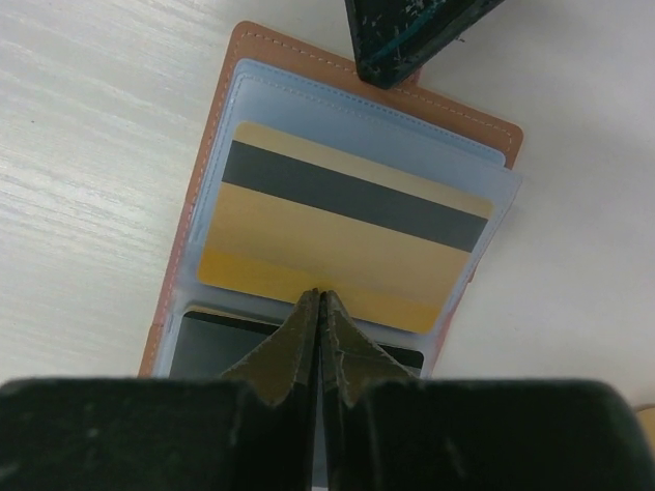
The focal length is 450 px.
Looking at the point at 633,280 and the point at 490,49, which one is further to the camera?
the point at 633,280

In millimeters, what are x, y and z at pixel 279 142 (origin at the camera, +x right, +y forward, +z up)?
(-14, 130, 30)

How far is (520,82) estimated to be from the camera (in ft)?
0.53

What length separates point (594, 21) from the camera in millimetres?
162

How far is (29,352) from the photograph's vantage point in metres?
0.14

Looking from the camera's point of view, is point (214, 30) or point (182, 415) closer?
point (182, 415)

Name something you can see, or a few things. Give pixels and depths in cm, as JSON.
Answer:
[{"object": "gold credit card", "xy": [342, 241], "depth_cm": 14.3}, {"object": "black card", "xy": [212, 345], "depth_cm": 14.1}]

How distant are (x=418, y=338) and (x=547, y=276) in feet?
0.20

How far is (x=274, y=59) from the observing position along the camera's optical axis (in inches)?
5.50

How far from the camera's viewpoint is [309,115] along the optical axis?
0.439 feet

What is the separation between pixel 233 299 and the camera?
0.14 m

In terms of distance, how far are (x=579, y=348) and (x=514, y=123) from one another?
0.324 feet

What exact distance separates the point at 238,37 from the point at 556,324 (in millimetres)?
161

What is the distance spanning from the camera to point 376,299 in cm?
15.3

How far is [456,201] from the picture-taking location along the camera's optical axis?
0.14 meters

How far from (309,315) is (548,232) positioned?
110 millimetres

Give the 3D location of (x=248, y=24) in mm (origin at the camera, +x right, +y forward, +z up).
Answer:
(-24, 137, 68)

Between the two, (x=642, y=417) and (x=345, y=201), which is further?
(x=642, y=417)
